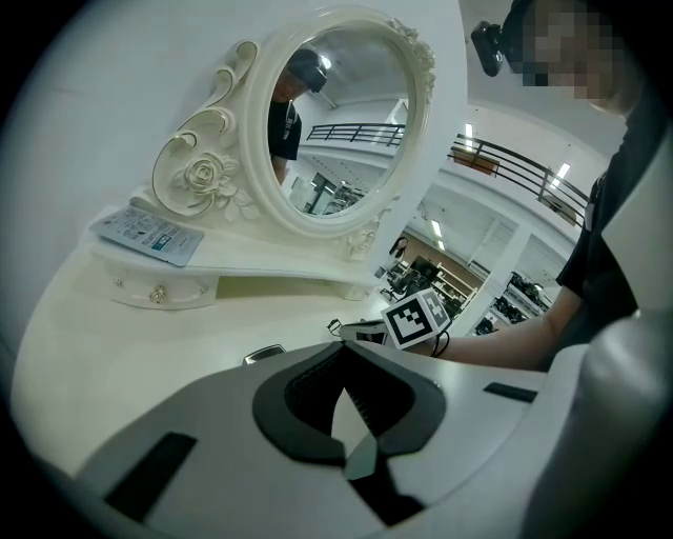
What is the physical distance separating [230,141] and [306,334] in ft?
1.247

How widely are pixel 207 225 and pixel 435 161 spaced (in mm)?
973

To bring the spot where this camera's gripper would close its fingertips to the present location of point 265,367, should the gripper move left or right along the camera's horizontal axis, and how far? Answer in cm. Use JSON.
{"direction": "left", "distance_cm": 4.3}

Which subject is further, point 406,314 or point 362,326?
point 362,326

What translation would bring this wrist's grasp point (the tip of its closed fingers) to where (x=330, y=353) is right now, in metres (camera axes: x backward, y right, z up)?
(0.024, -0.012, 0.004)

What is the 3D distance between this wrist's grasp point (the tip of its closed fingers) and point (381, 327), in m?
0.165

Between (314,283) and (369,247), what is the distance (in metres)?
0.278

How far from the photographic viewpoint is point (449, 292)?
12.427ft

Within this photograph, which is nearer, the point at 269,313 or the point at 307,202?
the point at 269,313

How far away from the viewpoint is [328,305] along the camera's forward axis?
1.483 feet

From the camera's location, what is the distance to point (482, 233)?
8.901 feet

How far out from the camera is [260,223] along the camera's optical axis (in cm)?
32.0

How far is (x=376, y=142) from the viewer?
3.374 metres

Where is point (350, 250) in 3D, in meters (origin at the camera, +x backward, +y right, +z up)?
(-0.581, 0.045, 0.064)

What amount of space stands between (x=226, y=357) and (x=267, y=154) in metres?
0.335

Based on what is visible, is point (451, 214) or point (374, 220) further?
point (451, 214)

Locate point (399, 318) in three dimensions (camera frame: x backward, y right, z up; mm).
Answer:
(-218, 88, -74)

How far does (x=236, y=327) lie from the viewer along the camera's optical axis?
0.746 ft

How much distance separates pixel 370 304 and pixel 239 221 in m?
0.526

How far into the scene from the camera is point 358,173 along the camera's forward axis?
3.621 meters

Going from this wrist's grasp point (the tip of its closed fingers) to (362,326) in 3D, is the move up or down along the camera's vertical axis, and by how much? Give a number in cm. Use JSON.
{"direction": "down", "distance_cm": 5.9}

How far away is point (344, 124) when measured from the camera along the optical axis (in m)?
3.772

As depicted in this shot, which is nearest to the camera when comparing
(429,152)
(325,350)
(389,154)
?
(325,350)

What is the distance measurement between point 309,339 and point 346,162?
4.439 metres

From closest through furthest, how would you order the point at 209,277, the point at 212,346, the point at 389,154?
the point at 212,346, the point at 209,277, the point at 389,154

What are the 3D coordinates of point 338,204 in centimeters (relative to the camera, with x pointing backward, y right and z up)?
(-385.6, -1.0, 158.6)

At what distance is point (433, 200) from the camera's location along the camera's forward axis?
3111mm
